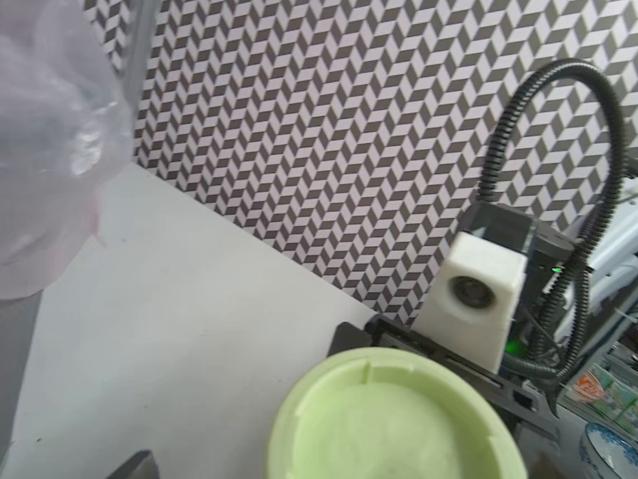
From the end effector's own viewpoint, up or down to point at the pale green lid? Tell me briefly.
Down.
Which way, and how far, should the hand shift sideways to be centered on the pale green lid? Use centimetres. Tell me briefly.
2 cm to the right.
